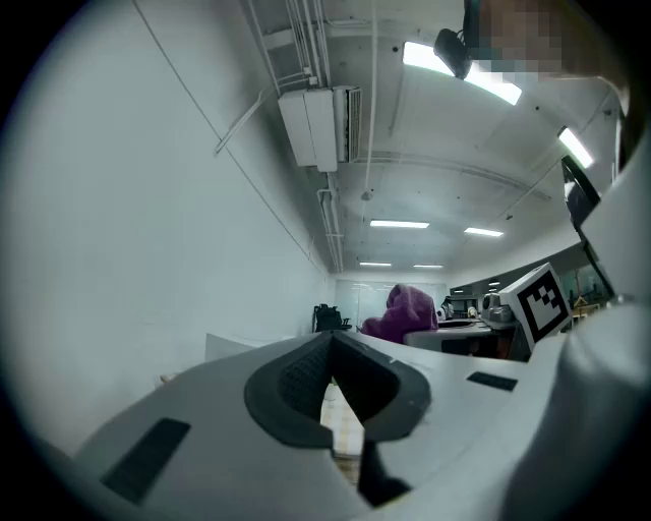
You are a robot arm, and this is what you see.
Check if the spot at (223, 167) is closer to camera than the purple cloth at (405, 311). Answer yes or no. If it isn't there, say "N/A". No
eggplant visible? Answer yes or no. No
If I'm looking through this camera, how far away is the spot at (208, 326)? 0.798 meters
